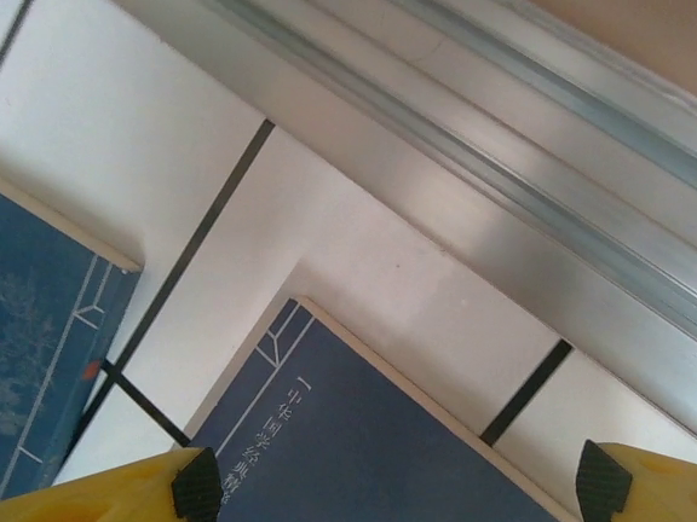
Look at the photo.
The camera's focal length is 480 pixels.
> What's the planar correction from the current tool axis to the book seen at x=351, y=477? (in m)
Move the gripper 0.011 metres to the left and 0.025 metres down.
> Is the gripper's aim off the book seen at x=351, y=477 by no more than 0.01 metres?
nope
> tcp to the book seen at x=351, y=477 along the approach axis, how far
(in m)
Roughly 0.022 metres ahead of the tips.
